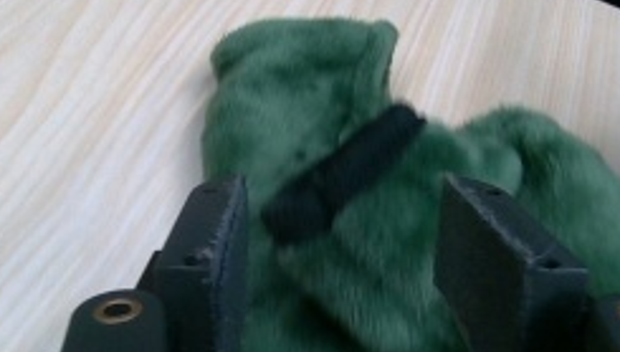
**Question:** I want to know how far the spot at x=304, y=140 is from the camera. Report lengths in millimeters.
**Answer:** About 193 mm

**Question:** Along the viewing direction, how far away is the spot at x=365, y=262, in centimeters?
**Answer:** About 15 cm

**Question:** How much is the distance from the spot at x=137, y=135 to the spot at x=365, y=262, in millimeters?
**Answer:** About 110 mm

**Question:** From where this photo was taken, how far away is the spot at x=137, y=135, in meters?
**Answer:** About 0.21 m

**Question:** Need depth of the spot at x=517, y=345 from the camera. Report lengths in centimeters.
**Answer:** About 8 cm

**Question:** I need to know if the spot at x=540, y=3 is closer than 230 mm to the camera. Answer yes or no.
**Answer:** No

